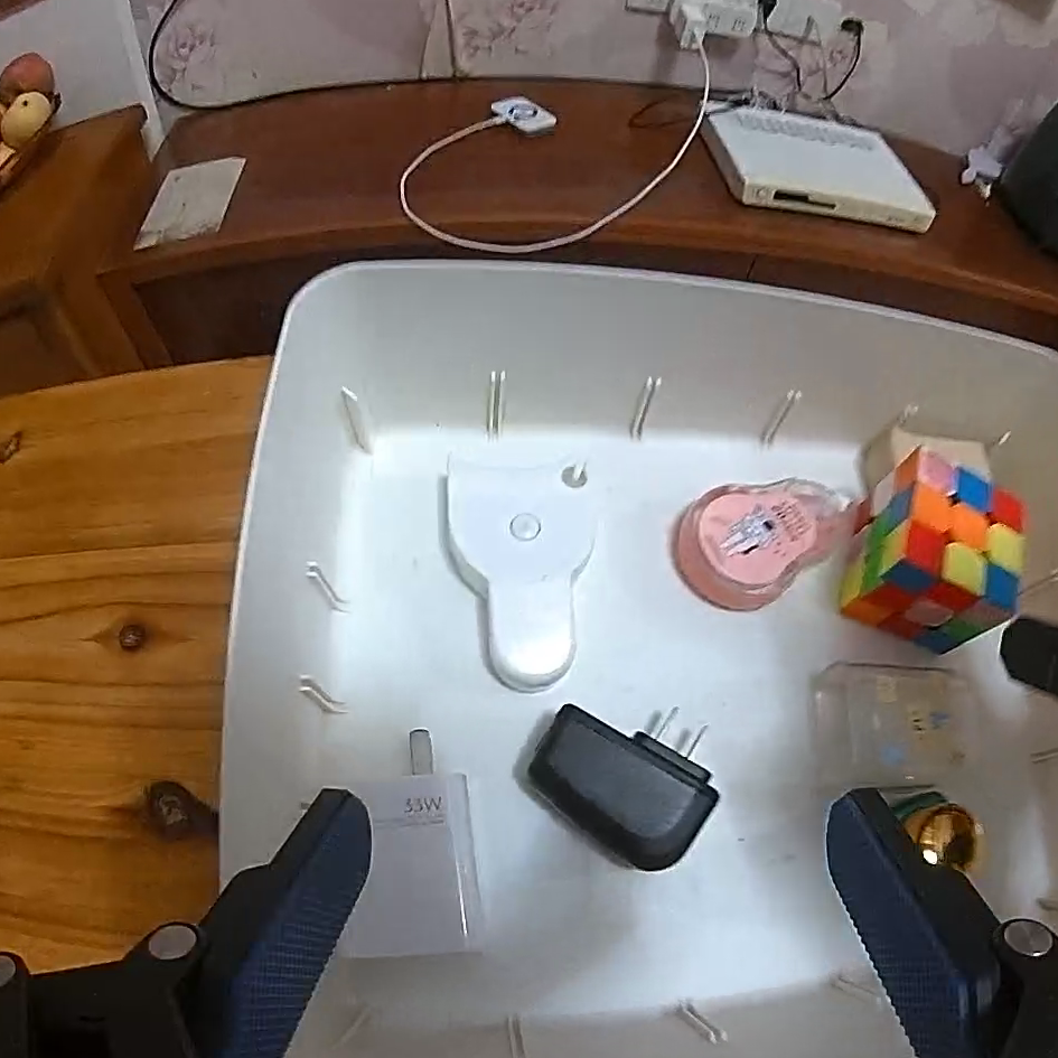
**Were the pink round tape dispenser exchanged with an item placed at the very middle of the picture, in which direction, left or right, would the pink round tape dispenser be carried?**
left

**Which thirds line could the pink round tape dispenser reach without crossing the centre of the frame: right or left?**
right

